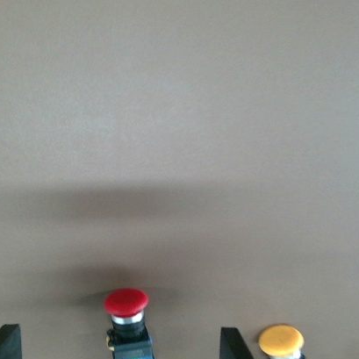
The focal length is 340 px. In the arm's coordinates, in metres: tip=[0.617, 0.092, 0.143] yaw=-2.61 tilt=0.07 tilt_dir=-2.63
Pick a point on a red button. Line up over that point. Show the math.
Red button: pixel (127, 303)
Spot straight below the gripper: (121, 259)
Gap right in the picture ≈ 0.004 m
Gap up in the picture ≈ -0.033 m
Picture right, in the arm's axes = (cos(yaw), sin(yaw)) = (cos(-2.61), sin(-2.61)) = (-0.862, -0.507)
Picture up, in the arm's axes = (-sin(yaw), cos(yaw)) = (0.507, -0.862)
Move = gap right × picture right + gap up × picture up = 0.004 × (-0.862, -0.507) + (-0.033) × (0.507, -0.862) = (-0.020, 0.026) m
New position = tip + move = (0.617, 0.092) + (-0.020, 0.026) = (0.597, 0.118) m
Length of the move = √((-0.020)² + 0.026²) = 0.033 m
Lined up to begin with (within 0.02 m)? 0.033 ≥ 0.02, so no
